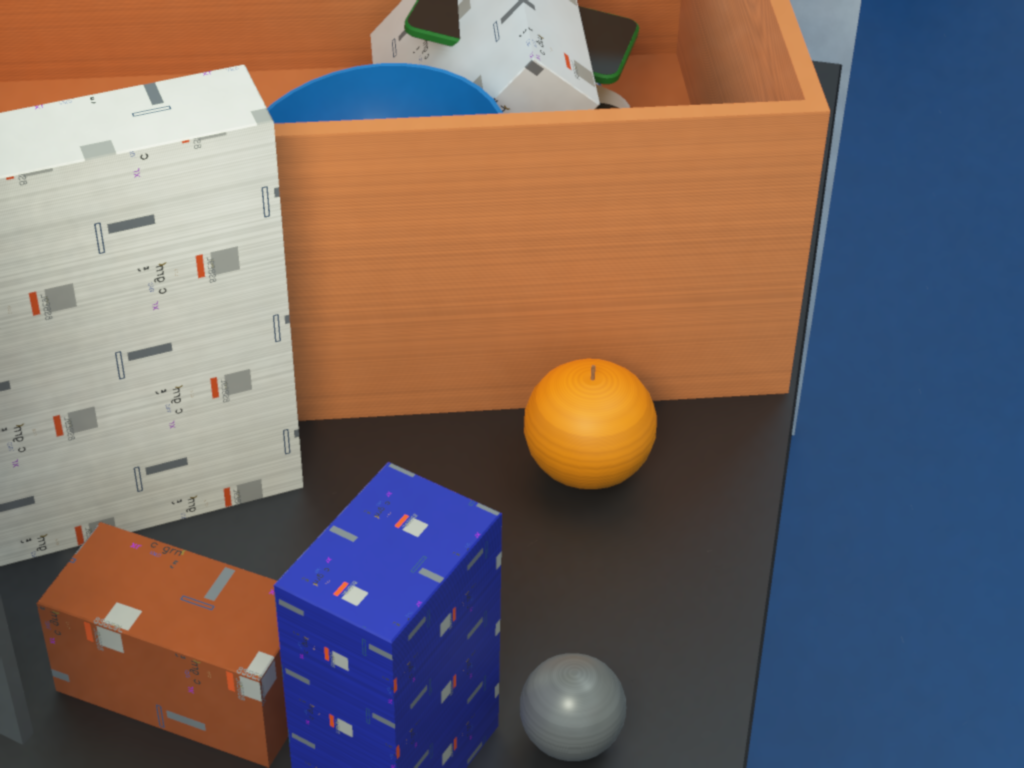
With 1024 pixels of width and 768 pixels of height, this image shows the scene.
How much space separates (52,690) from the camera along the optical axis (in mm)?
1106

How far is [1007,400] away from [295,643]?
1446 mm

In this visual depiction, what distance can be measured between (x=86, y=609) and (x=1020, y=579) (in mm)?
1246

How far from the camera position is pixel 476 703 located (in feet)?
3.436

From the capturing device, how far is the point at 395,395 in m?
1.259

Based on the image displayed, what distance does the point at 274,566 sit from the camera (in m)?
1.175

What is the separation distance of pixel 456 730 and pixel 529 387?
0.960 ft

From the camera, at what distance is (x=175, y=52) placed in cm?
152.6

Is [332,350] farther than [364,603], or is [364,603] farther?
[332,350]

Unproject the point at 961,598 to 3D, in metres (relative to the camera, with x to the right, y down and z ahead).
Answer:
(0.455, 0.217, 2.029)

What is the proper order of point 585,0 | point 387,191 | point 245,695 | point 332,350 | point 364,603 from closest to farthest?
point 364,603, point 245,695, point 387,191, point 332,350, point 585,0

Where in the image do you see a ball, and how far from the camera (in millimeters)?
[572,707], 1039 millimeters

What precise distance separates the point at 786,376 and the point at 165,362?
403 mm

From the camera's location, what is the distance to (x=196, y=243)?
1.071m

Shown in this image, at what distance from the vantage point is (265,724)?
3.431ft

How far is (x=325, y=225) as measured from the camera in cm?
116.2

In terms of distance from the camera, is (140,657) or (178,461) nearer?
(140,657)

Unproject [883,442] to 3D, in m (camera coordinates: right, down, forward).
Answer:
(0.406, 0.064, 2.193)
